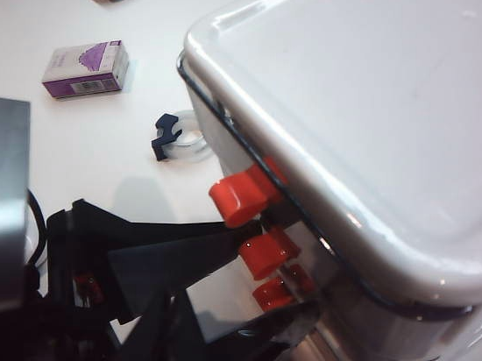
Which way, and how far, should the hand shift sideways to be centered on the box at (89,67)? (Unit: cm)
11.6 centimetres left
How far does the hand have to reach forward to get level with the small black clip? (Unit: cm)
~23.7 centimetres
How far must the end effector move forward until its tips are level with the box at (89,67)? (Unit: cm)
~31.0 centimetres
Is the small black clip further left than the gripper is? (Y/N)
Y
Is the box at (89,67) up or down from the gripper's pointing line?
down
